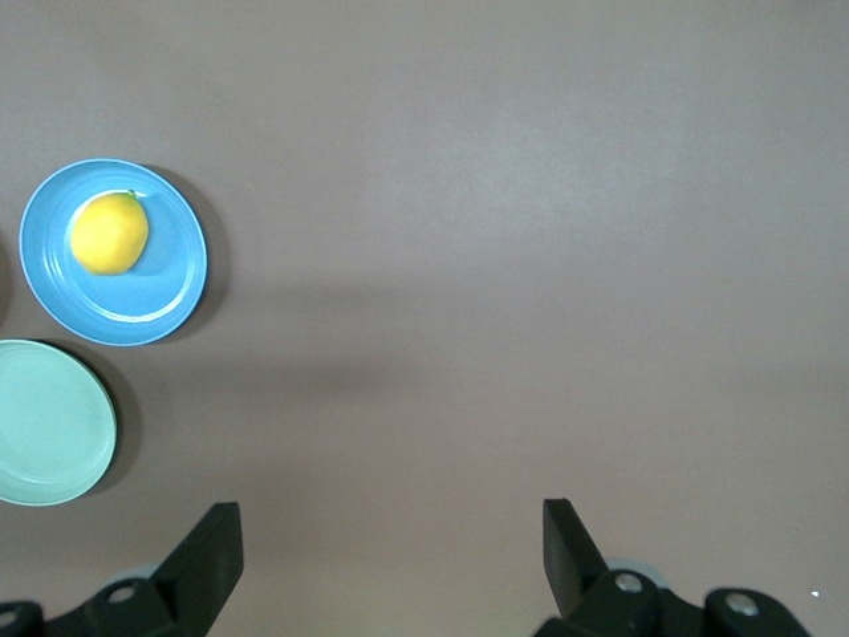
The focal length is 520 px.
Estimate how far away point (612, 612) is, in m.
0.095
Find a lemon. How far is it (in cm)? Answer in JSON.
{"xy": [110, 228], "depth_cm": 49.6}
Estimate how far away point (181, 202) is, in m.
0.541
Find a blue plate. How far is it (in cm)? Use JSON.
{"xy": [137, 305], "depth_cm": 56.4}
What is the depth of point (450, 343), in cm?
58.1
